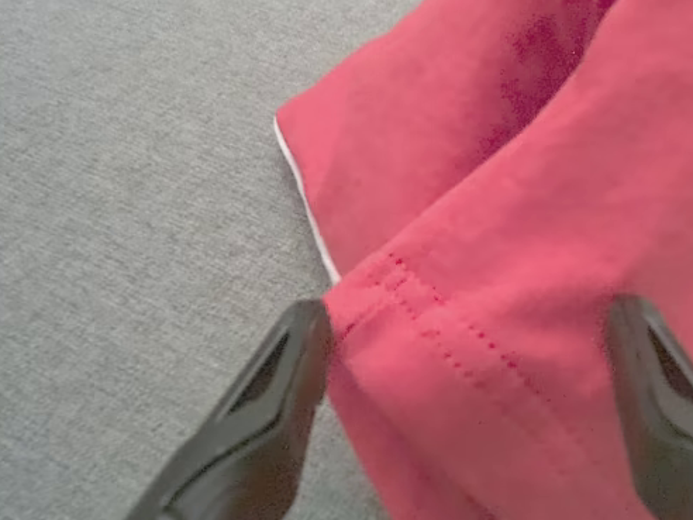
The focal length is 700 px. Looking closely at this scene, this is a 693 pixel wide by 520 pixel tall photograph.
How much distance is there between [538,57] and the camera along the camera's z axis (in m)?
0.13

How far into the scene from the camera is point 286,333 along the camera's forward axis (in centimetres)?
10.3

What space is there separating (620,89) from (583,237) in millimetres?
25

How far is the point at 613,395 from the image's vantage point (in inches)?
3.88

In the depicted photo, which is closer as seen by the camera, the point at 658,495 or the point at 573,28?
the point at 658,495

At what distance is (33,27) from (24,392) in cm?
15.0

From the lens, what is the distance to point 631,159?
0.338 feet

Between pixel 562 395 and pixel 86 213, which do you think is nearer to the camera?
pixel 562 395

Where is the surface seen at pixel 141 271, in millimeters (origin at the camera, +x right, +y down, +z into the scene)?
(-47, 2, 174)

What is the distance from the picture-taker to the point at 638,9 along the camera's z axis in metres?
0.11

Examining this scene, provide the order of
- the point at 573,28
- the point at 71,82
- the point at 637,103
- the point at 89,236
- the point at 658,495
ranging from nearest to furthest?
the point at 658,495
the point at 637,103
the point at 573,28
the point at 89,236
the point at 71,82

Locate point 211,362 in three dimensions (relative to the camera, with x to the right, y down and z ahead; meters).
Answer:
(-0.027, 0.021, 0.156)

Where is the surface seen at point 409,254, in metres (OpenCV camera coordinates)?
(0.011, -0.001, 0.113)

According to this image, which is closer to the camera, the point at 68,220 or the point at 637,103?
the point at 637,103

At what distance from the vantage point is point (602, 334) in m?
0.10

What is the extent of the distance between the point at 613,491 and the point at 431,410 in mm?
28

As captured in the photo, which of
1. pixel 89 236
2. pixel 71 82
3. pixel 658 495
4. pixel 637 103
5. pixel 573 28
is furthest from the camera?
pixel 71 82

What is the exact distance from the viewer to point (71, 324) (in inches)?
6.51

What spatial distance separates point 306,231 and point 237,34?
102mm

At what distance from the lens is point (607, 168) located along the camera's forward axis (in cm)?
10.4

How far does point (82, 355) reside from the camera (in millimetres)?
160

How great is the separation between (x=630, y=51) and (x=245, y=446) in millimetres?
81

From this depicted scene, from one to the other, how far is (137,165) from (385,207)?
8.7cm
